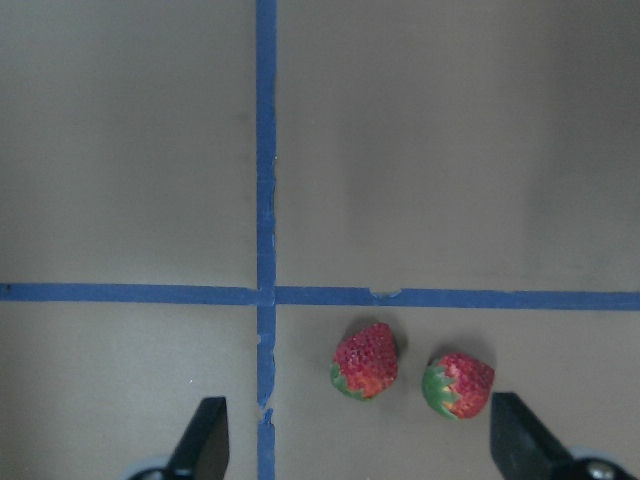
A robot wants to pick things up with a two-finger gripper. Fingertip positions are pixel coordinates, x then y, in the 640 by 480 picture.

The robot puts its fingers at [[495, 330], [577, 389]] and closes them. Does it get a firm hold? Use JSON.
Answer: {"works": false, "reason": "misses"}

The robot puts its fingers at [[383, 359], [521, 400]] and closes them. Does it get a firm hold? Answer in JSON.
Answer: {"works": false, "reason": "blocked"}

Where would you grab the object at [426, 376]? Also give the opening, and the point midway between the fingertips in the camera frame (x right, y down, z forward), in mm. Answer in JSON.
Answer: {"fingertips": [[435, 316], [473, 430]], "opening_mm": 67, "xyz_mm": [69, 69, 240]}

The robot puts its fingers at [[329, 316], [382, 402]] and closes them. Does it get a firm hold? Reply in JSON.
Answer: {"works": true}

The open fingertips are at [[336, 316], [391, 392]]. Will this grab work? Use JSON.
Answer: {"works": true}

